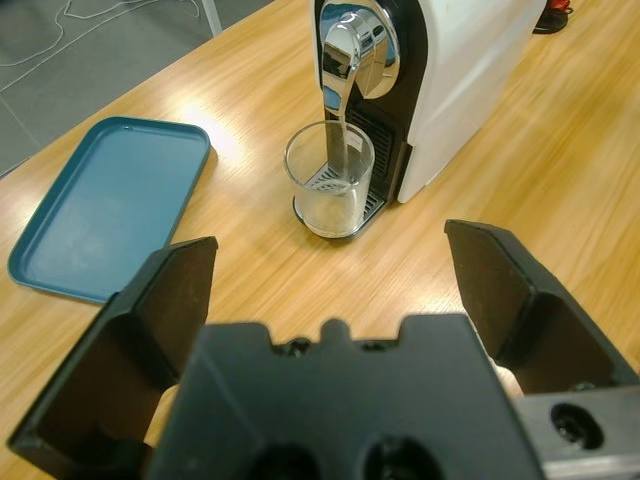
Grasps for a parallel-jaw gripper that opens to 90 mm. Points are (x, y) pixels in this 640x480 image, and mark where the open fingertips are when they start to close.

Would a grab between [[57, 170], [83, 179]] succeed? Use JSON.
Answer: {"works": true}

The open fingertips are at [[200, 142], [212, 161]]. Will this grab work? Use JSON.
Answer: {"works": false, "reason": "slips"}

